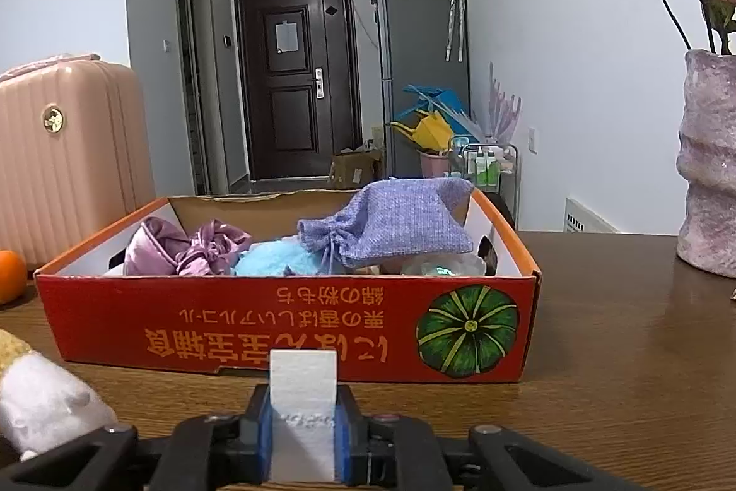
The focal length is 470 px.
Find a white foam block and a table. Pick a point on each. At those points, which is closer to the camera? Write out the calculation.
White foam block: at (303, 398), depth ≈ 12.7 cm
Table: at (647, 366), depth ≈ 25.4 cm
Depths: 12.7 < 25.4
Closer: white foam block
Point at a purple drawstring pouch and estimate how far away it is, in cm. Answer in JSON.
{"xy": [390, 223], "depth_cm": 29.7}
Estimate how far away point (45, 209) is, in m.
0.45
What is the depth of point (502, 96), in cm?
194.7
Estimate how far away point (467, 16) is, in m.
2.41
